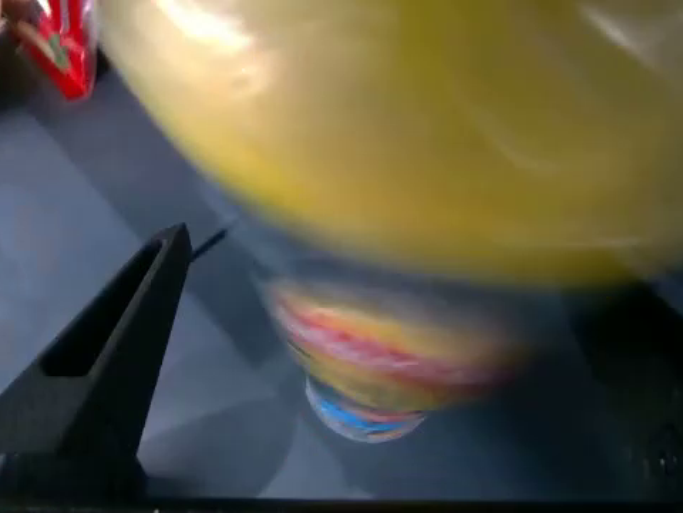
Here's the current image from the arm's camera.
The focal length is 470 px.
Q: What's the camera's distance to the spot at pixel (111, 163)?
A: around 0.297 m
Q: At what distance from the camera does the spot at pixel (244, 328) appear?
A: around 0.242 m
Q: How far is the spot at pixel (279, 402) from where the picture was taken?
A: around 0.224 m
